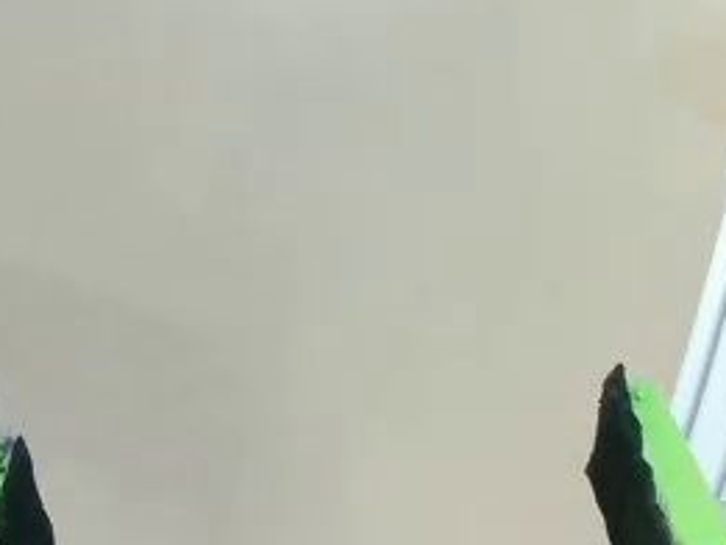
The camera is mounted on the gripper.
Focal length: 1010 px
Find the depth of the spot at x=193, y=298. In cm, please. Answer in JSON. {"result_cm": 35.3}
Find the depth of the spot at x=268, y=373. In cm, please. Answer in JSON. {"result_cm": 35.5}
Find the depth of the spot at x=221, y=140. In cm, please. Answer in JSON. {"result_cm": 35.6}
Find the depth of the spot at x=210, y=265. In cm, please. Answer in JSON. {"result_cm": 35.4}
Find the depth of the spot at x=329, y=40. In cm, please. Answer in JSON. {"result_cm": 36.2}
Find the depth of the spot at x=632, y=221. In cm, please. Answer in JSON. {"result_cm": 37.2}
